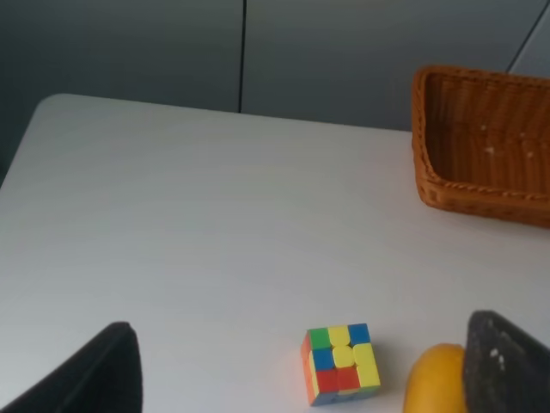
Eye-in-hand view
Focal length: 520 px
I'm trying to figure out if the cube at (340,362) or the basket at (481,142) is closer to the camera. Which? the cube
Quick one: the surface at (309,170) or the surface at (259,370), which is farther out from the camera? the surface at (309,170)
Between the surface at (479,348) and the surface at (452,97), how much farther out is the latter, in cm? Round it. 57 centimeters
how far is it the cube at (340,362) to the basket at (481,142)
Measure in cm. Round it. 38 centimeters
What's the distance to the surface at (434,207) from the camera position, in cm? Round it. 62 centimeters
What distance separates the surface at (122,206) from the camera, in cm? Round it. 57 centimeters
